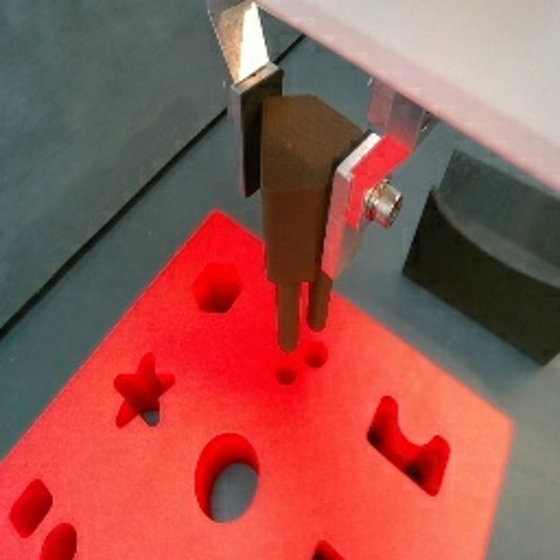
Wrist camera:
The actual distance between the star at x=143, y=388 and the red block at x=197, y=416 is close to 4.8 centimeters.
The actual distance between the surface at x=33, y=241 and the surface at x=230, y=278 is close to 18.0 centimeters.
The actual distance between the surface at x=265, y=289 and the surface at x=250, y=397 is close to 5.8 centimeters.
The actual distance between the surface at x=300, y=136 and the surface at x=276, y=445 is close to 12.7 centimeters.
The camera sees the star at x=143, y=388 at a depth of 22.2 centimeters.
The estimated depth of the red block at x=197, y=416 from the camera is 19.8 centimeters.
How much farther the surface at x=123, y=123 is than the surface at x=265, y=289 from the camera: 10.4 centimeters.
